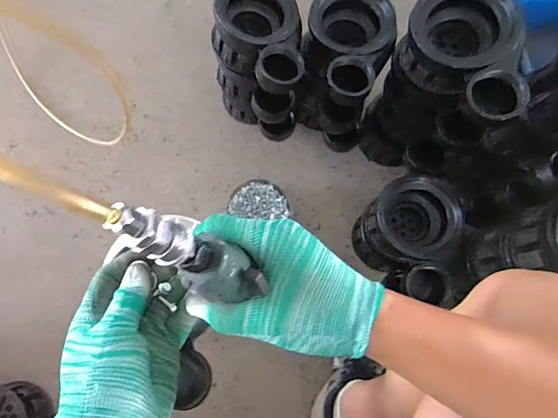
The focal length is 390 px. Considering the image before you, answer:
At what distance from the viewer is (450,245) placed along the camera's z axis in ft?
2.21

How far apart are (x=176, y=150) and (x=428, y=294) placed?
57.1cm

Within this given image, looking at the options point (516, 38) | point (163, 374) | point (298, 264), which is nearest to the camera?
point (298, 264)

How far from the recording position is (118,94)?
88.0cm

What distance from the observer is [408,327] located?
0.864 feet

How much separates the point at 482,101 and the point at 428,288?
0.31 meters

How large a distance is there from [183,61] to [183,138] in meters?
0.20

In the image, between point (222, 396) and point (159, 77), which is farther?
point (159, 77)

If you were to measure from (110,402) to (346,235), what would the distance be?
649 millimetres

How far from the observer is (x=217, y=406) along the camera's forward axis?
732 millimetres

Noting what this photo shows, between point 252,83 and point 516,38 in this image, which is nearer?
point 516,38

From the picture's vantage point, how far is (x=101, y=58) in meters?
0.90

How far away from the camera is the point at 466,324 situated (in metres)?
0.28

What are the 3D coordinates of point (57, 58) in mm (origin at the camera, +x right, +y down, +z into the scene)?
(-523, -355, 884)

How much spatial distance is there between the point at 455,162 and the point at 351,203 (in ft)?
0.71

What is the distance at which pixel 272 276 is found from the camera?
263mm

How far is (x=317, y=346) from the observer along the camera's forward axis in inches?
10.36

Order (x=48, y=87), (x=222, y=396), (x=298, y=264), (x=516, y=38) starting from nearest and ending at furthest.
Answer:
(x=298, y=264)
(x=516, y=38)
(x=222, y=396)
(x=48, y=87)

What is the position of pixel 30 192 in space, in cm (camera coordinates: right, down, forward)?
(-53.0, -3.4, 79.1)

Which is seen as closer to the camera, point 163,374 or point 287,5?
point 163,374

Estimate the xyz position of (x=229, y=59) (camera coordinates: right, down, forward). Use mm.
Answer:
(-89, -266, 693)

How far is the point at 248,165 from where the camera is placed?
2.818 ft

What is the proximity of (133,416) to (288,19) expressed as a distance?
63.5 centimetres
